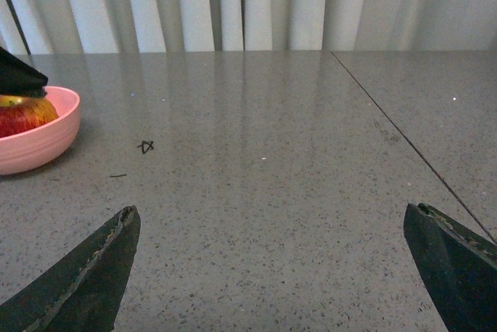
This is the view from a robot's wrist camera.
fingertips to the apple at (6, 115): 33.3 centimetres.
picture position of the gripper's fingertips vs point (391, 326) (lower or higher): Higher.
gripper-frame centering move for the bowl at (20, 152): Left: 20.6 centimetres; down: 8.9 centimetres.
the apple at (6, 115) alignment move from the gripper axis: Left: 24.0 centimetres; down: 7.3 centimetres.
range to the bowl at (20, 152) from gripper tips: 28.4 centimetres.
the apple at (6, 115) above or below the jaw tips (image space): Above.
